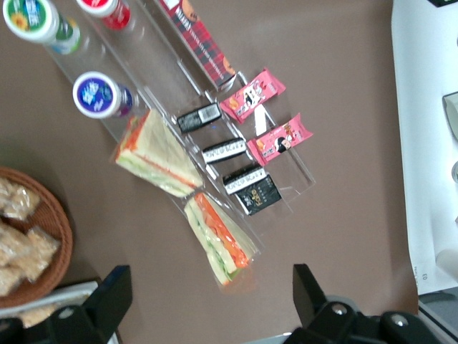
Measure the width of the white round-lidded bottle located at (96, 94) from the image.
It's about 5.6 cm across.
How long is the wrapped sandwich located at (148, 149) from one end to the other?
I'd put the wrapped sandwich located at (148, 149) at 13.2 cm.
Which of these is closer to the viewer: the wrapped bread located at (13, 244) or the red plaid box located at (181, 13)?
The red plaid box, I think.
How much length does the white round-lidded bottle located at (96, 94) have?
I make the white round-lidded bottle located at (96, 94) about 8.6 cm.
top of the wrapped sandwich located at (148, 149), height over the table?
Its top is 26.1 cm up.
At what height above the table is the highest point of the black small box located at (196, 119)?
Its top is 14.6 cm up.
